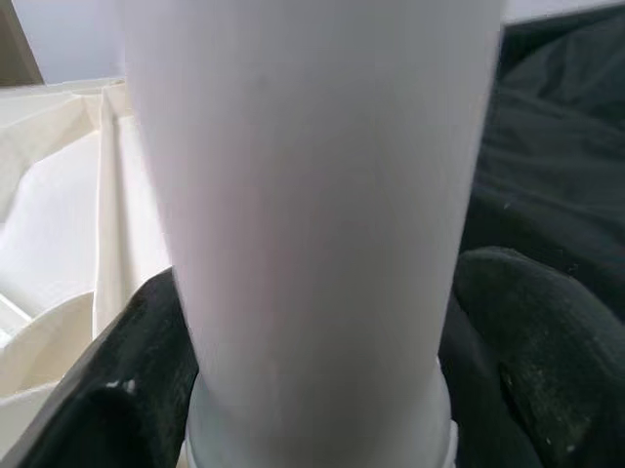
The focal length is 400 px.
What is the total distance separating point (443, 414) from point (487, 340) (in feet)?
0.053

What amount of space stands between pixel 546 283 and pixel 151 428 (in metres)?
0.067

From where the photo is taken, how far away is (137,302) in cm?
6.6

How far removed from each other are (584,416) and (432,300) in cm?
2.7

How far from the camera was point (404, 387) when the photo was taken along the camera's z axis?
62 millimetres

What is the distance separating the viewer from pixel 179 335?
6.4cm

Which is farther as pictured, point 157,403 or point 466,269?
point 466,269

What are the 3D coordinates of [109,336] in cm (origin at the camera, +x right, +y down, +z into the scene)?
(-3.1, 1.7, 6.1)

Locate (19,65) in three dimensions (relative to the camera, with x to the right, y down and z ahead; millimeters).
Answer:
(-368, -203, 498)

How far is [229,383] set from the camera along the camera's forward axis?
0.060m

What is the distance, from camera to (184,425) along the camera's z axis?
0.204 ft

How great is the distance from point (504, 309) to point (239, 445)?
0.051 meters

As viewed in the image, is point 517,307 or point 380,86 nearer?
point 380,86

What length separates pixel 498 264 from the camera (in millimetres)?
75

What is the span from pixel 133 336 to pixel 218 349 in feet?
0.044

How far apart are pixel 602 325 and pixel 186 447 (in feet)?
0.230

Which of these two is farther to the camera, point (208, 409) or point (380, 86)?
point (208, 409)

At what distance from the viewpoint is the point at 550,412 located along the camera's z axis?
0.061 m

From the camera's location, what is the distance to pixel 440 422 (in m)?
0.072

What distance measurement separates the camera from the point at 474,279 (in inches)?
3.09

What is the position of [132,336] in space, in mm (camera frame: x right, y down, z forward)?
(-28, 17, 61)
